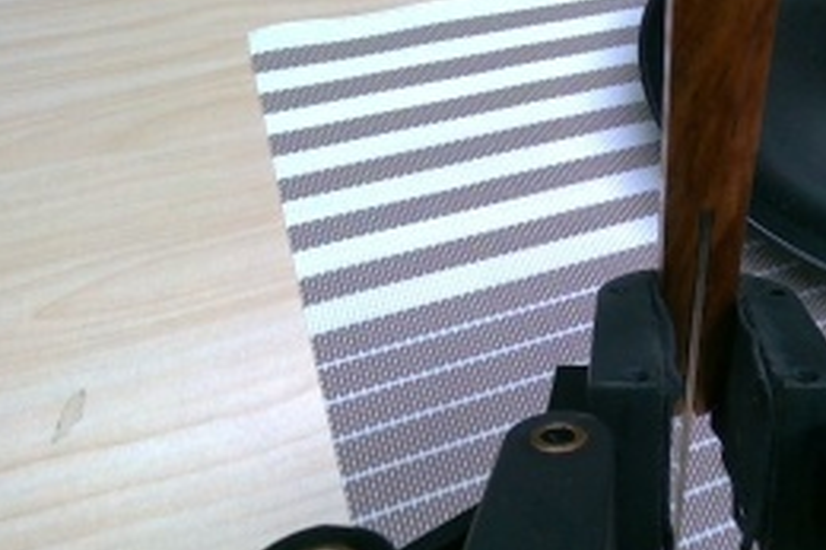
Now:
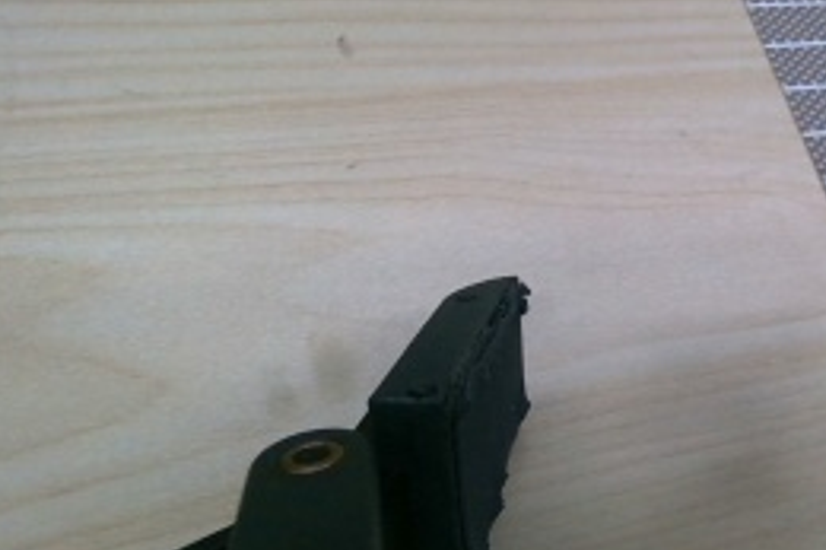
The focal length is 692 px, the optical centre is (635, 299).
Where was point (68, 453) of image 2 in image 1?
out of view
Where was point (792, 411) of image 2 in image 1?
out of view
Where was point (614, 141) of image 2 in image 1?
out of view
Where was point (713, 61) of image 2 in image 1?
out of view
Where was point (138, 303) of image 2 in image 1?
out of view
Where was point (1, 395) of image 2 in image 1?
out of view
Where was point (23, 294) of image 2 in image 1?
out of view
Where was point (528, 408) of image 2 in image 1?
out of view
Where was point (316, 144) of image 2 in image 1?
out of view
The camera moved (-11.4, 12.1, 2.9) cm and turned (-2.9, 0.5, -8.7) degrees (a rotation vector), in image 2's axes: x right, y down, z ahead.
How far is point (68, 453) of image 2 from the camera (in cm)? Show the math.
Match in image 1: out of view, so can't triangulate
Depth ~ 9.9 cm
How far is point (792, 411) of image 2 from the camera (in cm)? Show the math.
Match in image 1: out of view, so can't triangulate
Depth ~ 12.3 cm
